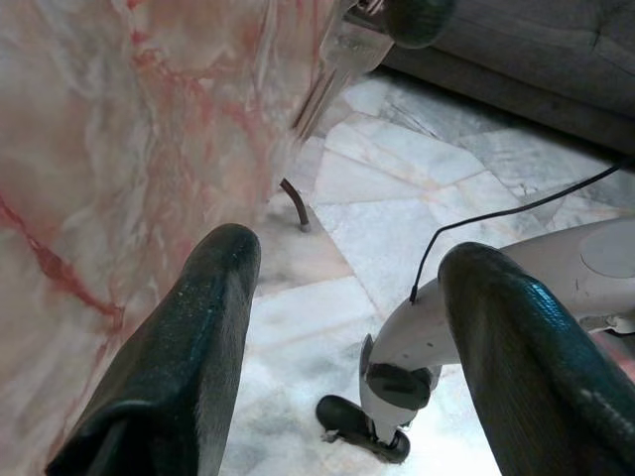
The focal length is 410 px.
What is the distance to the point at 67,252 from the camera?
0.988 ft

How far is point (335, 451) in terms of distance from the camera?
2.488 feet

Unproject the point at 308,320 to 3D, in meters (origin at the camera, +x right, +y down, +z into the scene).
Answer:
(-0.026, 0.193, 0.909)

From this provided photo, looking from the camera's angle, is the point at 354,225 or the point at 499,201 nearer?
the point at 354,225

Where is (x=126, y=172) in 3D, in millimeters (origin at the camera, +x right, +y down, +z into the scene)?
(-164, -54, 339)

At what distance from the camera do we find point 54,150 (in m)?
0.260

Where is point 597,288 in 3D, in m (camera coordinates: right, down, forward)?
(0.179, 0.034, 0.255)

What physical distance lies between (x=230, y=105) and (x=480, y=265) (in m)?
0.467

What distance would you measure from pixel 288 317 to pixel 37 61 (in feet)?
2.430

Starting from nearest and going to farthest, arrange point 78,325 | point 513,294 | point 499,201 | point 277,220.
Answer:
point 513,294, point 78,325, point 277,220, point 499,201

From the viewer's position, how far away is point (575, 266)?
26.7 cm

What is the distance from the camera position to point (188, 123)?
412 mm

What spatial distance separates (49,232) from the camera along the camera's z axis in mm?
277

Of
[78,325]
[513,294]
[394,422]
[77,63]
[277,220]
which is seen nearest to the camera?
[513,294]

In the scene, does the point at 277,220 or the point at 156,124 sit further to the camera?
the point at 277,220

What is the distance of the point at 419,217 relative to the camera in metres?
1.130

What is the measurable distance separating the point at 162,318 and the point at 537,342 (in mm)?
60

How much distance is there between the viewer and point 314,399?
0.811m

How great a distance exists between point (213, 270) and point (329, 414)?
2.508 ft

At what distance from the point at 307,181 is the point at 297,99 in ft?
1.270

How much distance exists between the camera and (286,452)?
0.746 metres

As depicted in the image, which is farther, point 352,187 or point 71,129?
point 352,187

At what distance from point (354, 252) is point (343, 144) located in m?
0.402
